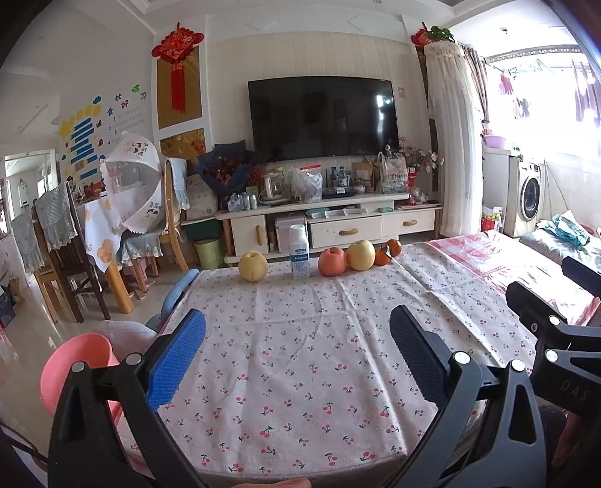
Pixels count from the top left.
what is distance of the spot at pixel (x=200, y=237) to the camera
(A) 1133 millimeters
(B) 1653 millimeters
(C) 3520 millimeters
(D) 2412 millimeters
B
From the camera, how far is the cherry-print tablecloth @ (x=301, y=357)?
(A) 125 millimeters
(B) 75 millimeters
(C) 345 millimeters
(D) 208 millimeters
C
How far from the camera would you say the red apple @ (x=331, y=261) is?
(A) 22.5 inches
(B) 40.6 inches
A
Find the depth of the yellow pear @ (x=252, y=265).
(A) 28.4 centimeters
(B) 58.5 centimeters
B
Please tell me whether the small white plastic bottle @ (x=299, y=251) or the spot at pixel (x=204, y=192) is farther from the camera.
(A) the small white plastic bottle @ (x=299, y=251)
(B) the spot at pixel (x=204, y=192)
B
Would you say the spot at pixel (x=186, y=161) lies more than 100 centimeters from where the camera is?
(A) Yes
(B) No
A
